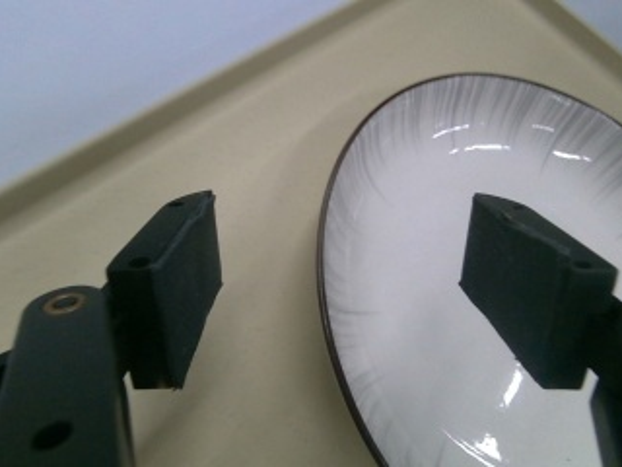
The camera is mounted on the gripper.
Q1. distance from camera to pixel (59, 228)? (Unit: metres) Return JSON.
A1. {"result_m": 0.136}

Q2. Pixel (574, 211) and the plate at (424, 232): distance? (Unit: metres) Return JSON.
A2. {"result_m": 0.077}

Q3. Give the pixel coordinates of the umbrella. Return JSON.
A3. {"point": null}

